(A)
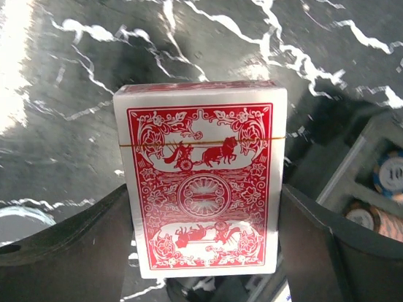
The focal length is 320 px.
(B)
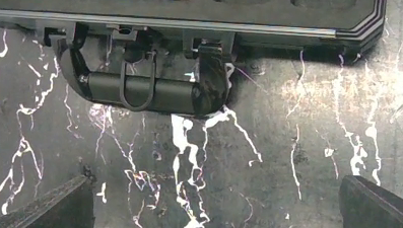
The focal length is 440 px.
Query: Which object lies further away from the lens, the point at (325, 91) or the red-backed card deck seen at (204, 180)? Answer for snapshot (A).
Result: Probably the point at (325, 91).
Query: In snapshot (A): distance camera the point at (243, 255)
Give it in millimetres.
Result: It's roughly 145 mm from the lens.
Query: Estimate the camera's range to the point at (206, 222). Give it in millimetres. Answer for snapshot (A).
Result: I'd say 137 mm.
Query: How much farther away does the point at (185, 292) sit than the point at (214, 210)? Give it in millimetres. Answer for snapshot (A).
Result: Depth difference is 159 mm.
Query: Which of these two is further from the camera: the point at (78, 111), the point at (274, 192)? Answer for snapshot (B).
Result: The point at (78, 111) is farther.
